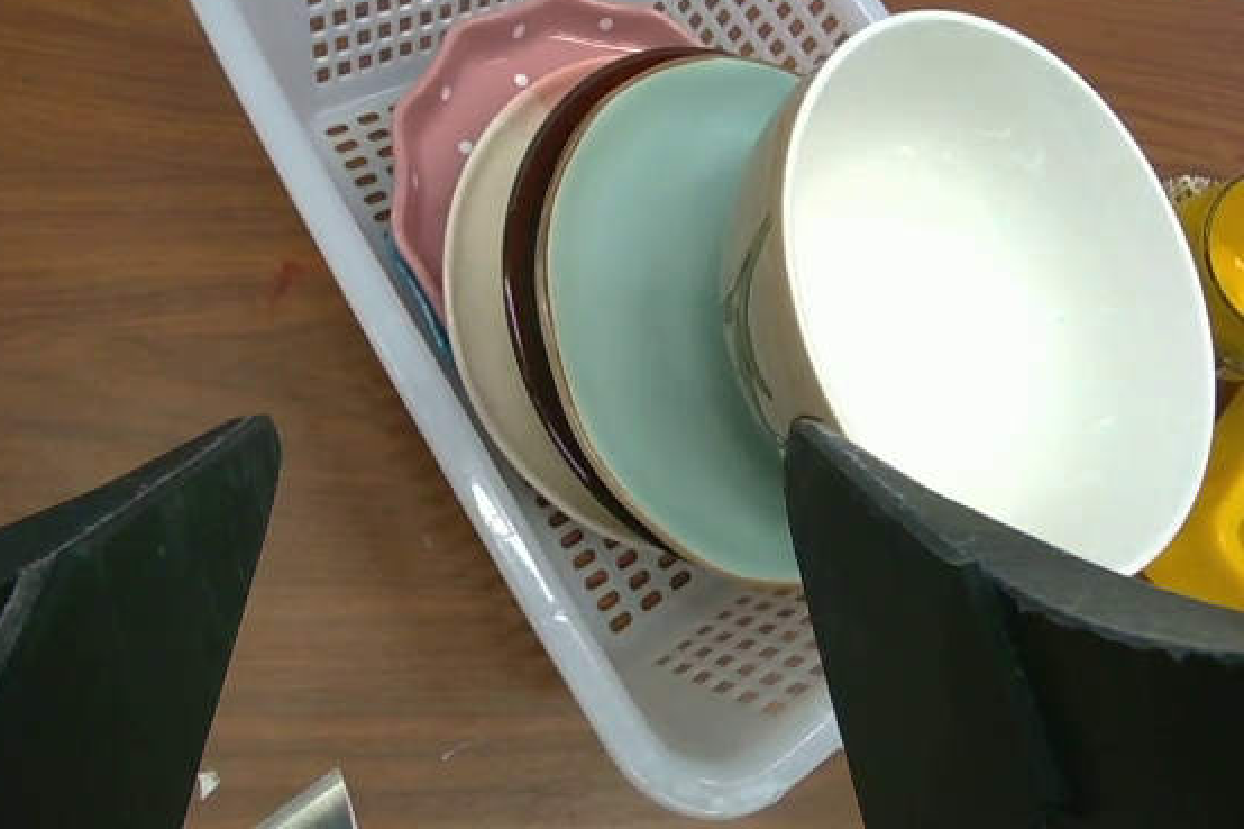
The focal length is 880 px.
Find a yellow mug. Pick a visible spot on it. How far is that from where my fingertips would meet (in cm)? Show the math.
Where the fingertips would meet: pixel (527, 442), depth: about 14.8 cm
Yellow mug: pixel (1231, 221), depth: about 43.7 cm
Ahead = object depth - fingertip depth = 43.7 - 14.8 = 28.9 cm
Right of the fingertips: about 33.9 cm
Down from the fingertips: about -6.3 cm
Distance = sqrt(ahead^2 + right^2 + down^2) = sqrt(28.9^2 + 33.9^2 + (-6.3)^2) = 45.0 cm
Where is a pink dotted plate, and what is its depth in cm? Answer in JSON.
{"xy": [499, 52], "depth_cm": 38.2}
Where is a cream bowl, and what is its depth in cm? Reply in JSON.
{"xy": [962, 284], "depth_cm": 33.4}
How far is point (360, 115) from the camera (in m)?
0.40
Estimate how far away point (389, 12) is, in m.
0.38
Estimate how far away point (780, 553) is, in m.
0.29
